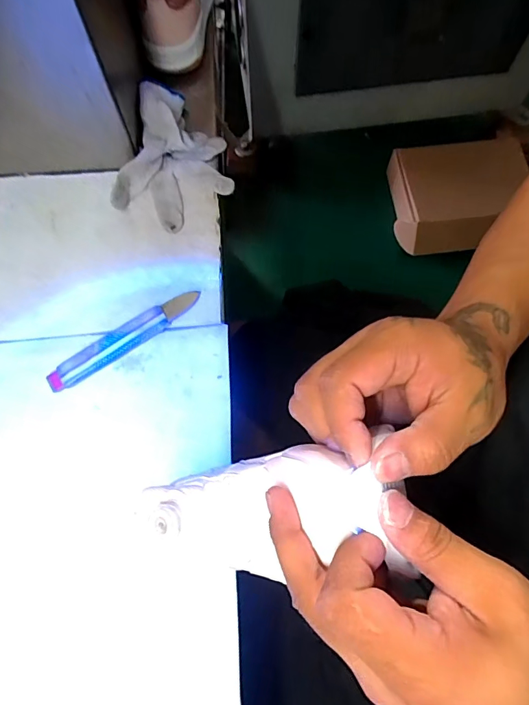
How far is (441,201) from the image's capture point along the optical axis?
1215 millimetres

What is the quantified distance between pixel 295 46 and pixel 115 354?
982mm

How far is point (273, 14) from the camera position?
38.11 inches

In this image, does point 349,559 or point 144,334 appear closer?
point 349,559

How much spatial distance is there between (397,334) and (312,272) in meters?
1.24

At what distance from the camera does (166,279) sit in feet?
1.51

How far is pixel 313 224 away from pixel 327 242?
0.236ft

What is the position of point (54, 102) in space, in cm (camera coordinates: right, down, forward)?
(-20.0, -23.9, 42.1)

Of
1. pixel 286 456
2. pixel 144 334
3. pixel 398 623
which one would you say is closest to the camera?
pixel 398 623

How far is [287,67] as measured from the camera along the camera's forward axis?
1.09 meters

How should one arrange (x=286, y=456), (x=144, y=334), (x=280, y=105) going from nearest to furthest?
1. (x=286, y=456)
2. (x=144, y=334)
3. (x=280, y=105)

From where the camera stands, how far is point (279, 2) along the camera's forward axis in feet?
3.11

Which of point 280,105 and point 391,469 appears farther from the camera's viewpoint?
point 280,105

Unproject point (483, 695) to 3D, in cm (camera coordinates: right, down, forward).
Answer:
(8.5, 13.3, 17.1)

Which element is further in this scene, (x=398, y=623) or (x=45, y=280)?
(x=45, y=280)

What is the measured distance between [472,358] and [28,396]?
1.306 ft

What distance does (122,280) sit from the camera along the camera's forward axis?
1.523ft

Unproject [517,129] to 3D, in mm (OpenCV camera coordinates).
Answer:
(775, -682, 1355)

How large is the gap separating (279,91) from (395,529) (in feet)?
3.94

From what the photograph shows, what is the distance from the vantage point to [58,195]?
1.603ft

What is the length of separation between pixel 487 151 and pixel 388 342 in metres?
1.36

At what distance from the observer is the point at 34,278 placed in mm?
464

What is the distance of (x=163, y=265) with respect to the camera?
1.535 feet
